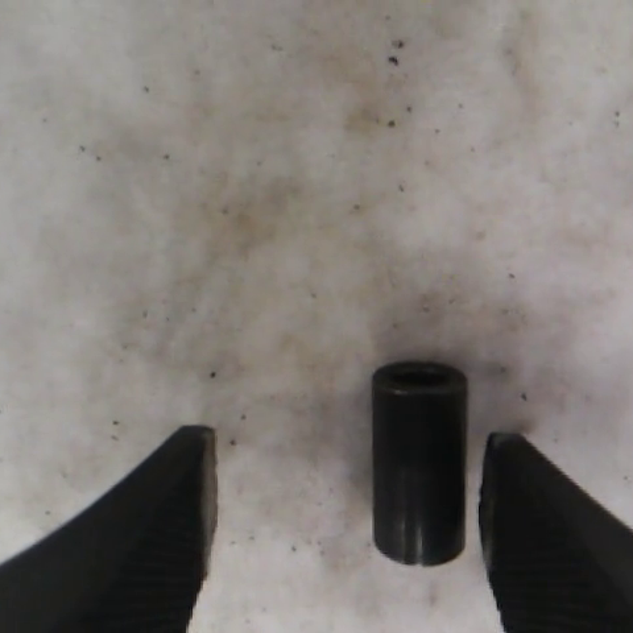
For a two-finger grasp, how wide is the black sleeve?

About 0.7 inches.

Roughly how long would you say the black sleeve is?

About 1.5 inches.

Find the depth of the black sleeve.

About 4.7 inches.

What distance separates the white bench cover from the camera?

About 4.8 inches.

